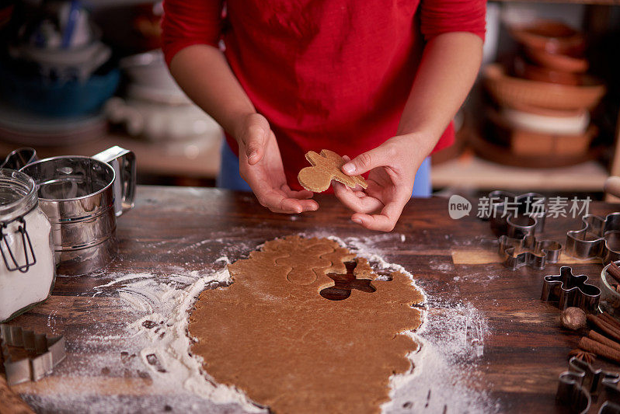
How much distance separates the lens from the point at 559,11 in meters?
2.61

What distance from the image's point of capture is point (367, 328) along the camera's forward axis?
3.09 ft

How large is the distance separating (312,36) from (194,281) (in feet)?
1.90

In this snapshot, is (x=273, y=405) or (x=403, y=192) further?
(x=403, y=192)

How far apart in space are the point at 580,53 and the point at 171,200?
1729 mm

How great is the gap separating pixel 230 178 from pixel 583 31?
1.87 metres

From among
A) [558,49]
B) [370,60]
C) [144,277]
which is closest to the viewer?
[144,277]

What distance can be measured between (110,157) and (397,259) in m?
0.59

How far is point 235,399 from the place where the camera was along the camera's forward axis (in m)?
0.81

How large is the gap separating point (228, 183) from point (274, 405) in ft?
2.76

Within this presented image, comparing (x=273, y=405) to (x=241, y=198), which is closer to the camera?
(x=273, y=405)

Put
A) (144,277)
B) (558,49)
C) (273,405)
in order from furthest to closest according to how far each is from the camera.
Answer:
1. (558,49)
2. (144,277)
3. (273,405)

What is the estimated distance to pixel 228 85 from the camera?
1.30 metres

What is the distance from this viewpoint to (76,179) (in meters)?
1.11

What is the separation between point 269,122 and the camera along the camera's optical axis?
4.58 feet

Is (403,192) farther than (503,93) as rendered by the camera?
No

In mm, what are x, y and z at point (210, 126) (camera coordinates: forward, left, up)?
(2371, 407, 329)

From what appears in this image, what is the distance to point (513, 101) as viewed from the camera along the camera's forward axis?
2.30m

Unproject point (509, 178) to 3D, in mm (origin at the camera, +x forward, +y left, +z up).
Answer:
(2398, -829, 120)

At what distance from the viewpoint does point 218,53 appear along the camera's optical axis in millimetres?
1377

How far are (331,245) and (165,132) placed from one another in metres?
1.35

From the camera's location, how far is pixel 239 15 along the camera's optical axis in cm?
129

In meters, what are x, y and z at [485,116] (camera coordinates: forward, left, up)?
(2.66, -0.81, 0.42)
